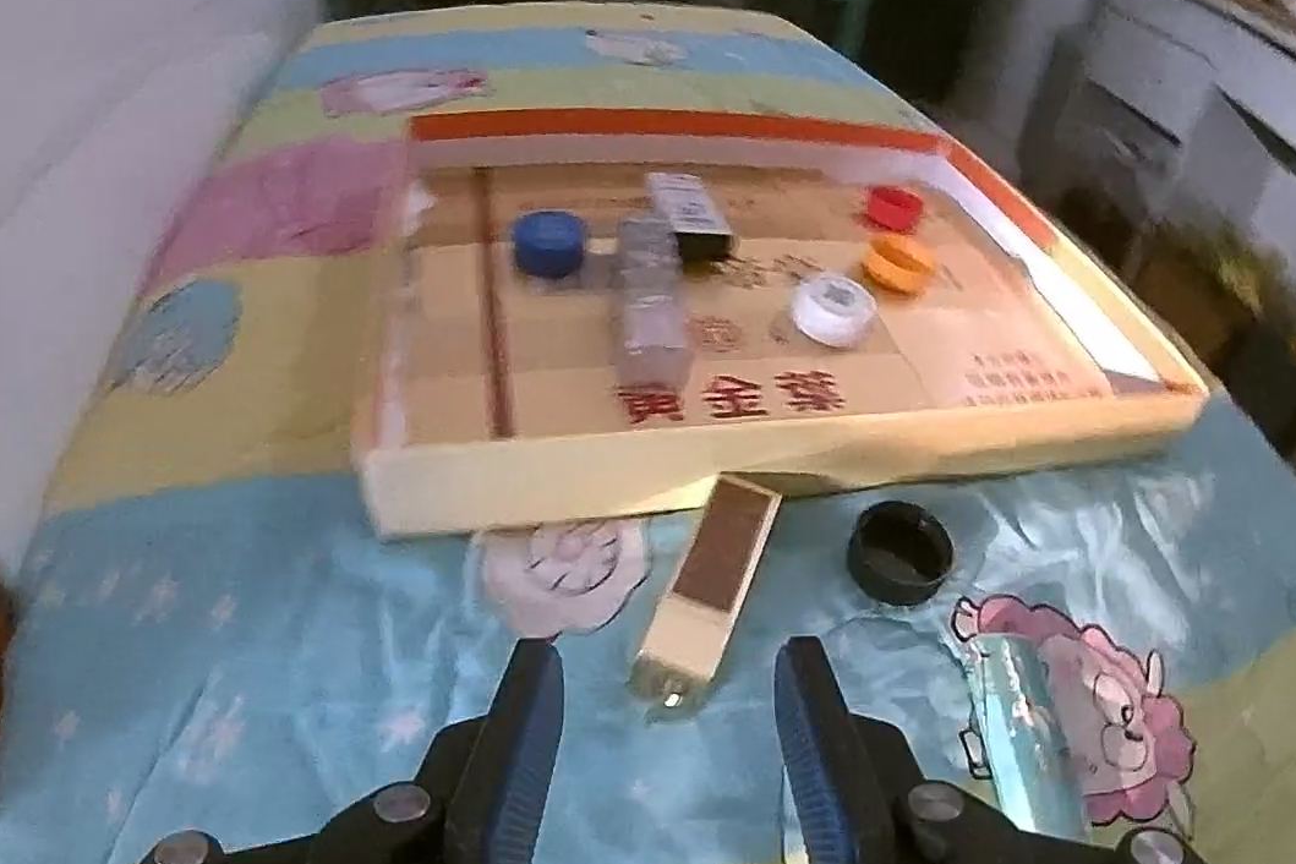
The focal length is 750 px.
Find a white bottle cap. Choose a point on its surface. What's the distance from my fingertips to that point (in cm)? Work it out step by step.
Where the fingertips would meet: pixel (672, 660), depth ≈ 13.1 cm
White bottle cap: pixel (829, 309), depth ≈ 26.4 cm
Forward = object depth - fingertip depth = 26.4 - 13.1 = 13.3 cm
Right of the fingertips ≈ 5.6 cm
Down from the fingertips ≈ -9.1 cm
Total distance = sqrt(forward^2 + right^2 + down^2) = sqrt(13.3^2 + 5.6^2 + (-9.1)^2) = 17.1 cm
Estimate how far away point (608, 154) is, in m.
0.351
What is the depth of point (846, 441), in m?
0.202
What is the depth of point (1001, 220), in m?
0.352
